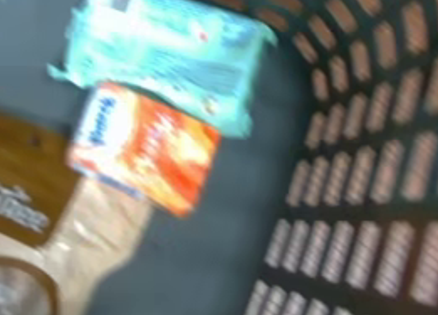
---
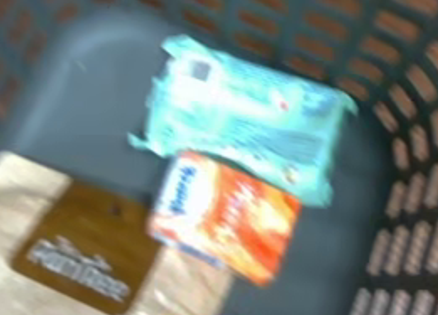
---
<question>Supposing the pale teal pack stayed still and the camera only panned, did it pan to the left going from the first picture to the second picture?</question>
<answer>yes</answer>
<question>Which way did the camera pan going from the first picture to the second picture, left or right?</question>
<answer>left</answer>
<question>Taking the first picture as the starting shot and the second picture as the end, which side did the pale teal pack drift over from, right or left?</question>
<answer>left</answer>
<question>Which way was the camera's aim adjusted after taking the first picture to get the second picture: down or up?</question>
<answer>up</answer>
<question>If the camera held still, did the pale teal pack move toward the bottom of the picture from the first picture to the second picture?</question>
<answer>yes</answer>
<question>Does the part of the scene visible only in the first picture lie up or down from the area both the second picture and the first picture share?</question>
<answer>down</answer>
